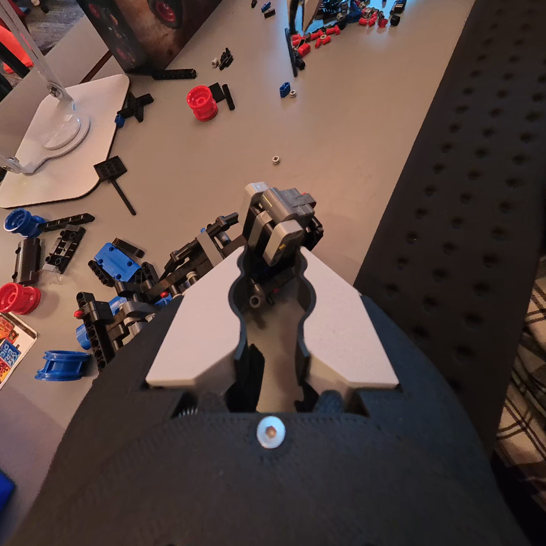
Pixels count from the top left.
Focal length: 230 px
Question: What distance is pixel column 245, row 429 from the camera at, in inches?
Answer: Roughly 1.9 in.

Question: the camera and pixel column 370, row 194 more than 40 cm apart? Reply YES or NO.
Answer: NO

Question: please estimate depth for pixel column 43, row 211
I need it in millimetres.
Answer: 291 mm.

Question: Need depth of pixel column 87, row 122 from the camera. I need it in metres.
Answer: About 0.321 m from the camera.

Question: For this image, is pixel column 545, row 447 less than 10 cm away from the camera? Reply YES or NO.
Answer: NO

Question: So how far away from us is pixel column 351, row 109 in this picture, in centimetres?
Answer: Roughly 24.4 cm.

